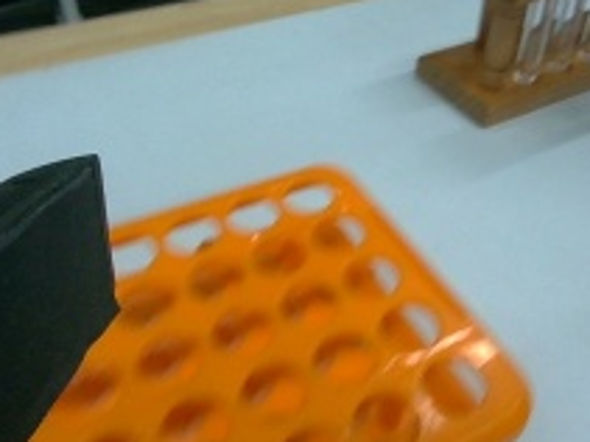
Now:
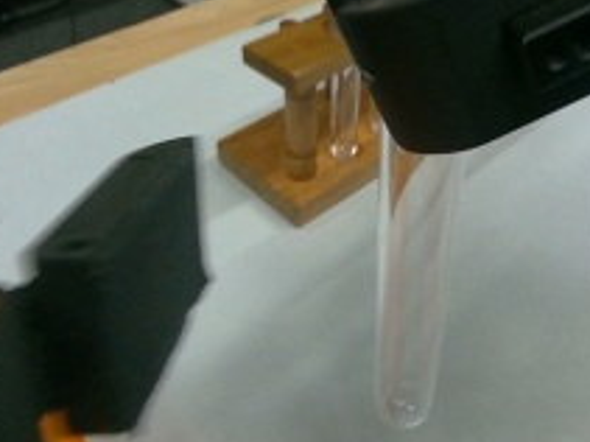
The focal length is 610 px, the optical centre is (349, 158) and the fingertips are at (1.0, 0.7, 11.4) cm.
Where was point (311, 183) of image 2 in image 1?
[501, 94]
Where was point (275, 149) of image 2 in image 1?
[468, 67]
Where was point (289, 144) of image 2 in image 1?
[487, 59]
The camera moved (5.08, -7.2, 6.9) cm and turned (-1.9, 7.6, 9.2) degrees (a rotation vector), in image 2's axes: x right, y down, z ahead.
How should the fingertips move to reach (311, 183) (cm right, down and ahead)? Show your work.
Match in image 1: (501, 94)
Lens distortion: small
With the camera's turn undone = (501, 94) rotated by (1.9, -7.6, -9.2) degrees = (405, 59)
Disparity in y = 59 − 183 = -124 px
Pixels from centre = 59 − 158 = -99 px
Depth = (focal length × move down − pixels from centre × move ahead) / disparity = (610 × (-7.2) − (-99) × 6.9) / (-124) = (-4392 − (-683.1)) / (-124) = -3708.9 / (-124) = 29.9 cm
Right of the camera = (x − centre x) × depth / focal length = (311 − 349) × 29.9 / 610 = -1.9 cm
Down from the camera = (y − centre y) × depth / focal length = (183 − 158) × 29.9 / 610 = 1.2 cm
Offset = (right, down, depth) − fingertips = (-1.9, 1.2, 29.9) − (1.0, 0.7, 11.4) = (-2.9, 0.5, 18.5) cm
Between the fingers? no
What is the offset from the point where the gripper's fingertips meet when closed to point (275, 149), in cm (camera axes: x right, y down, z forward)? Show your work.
Match in image 1: (468, 67)
Lens distortion: small
With the camera's turn undone = (468, 67) rotated by (1.9, -7.6, -9.2) degrees = (369, 37)
Disparity in y = 37 − 149 = -112 px
Pixels from centre = 37 − 158 = -121 px
Depth = (focal length × move down − pixels from centre × move ahead) / disparity = (610 × (-7.2) − (-121) × 6.9) / (-112) = (-4392 − (-834.9)) / (-112) = -3557.1 / (-112) = 31.8 cm
Right of the camera = (x − centre x) × depth / focal length = (275 − 349) × 31.8 / 610 = -3.9 cm
Down from the camera = (y − centre y) × depth / focal length = (149 − 158) × 31.8 / 610 = -0.5 cm
Offset = (right, down, depth) − fingertips = (-3.9, -0.5, 31.8) − (1.0, 0.7, 11.4) = (-4.9, -1.2, 20.4) cm
Between the fingers? no
